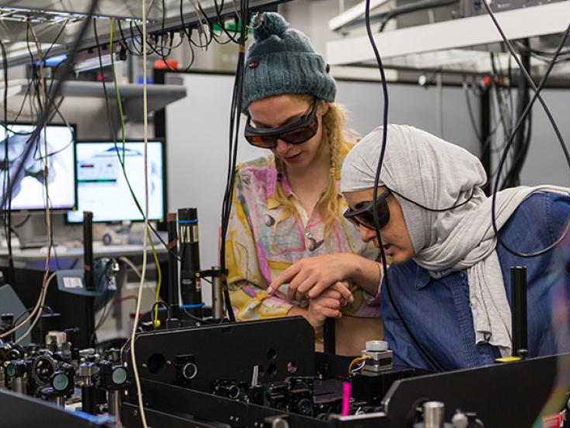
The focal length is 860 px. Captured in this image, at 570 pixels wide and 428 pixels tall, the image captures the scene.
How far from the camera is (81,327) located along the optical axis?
2.42 metres

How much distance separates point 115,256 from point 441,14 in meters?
1.95

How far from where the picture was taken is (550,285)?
1466 millimetres

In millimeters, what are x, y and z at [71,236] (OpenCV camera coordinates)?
(-1073, 115, 4323)

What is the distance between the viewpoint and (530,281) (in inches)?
58.1

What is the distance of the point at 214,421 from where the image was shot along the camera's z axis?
1.04 meters

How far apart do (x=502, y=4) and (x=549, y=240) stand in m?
1.31

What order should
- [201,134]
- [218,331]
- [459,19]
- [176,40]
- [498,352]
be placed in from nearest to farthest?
1. [218,331]
2. [498,352]
3. [176,40]
4. [459,19]
5. [201,134]

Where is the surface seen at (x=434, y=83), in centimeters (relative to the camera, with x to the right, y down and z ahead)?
(79, -69, 459)

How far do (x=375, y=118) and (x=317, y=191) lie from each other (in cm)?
256

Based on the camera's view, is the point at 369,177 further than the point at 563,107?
No

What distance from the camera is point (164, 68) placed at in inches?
168

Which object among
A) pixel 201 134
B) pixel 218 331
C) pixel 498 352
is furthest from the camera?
pixel 201 134

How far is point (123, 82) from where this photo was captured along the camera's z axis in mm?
4661

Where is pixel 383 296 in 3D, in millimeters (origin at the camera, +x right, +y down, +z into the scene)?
(195, 163, 1706)

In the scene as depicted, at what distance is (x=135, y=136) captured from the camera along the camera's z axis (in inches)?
186

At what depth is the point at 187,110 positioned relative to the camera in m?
4.16

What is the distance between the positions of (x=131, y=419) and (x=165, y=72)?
3.33 meters

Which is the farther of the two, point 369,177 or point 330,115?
point 330,115

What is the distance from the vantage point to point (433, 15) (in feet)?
12.9

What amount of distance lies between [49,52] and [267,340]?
105cm

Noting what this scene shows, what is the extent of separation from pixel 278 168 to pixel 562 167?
8.99 feet

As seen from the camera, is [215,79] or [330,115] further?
[215,79]
